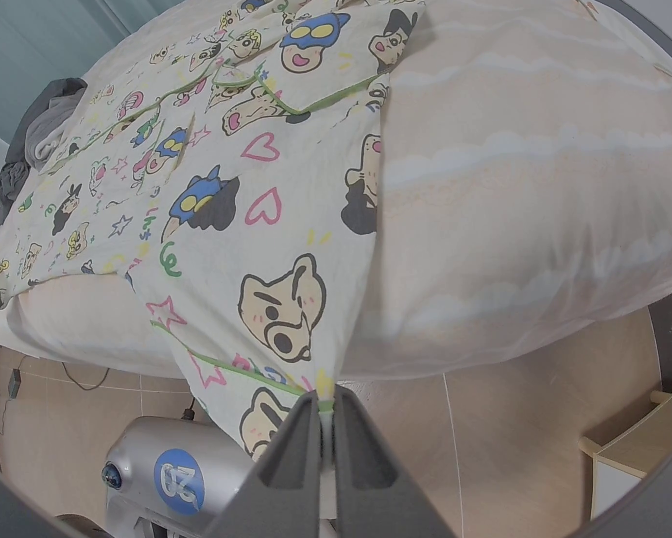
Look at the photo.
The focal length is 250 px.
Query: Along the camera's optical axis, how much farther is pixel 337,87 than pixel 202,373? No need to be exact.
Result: Around 0.04 metres
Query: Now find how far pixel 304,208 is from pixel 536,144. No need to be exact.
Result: Around 0.13 metres
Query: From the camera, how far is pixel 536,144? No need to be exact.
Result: Around 0.11 metres
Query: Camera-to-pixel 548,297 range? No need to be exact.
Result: Around 0.10 metres
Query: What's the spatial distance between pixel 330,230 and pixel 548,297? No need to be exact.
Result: Around 0.11 metres
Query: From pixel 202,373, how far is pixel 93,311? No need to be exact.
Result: Around 0.14 metres
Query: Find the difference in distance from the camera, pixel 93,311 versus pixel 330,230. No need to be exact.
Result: Around 0.04 metres
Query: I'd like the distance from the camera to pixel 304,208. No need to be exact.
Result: Around 0.11 metres
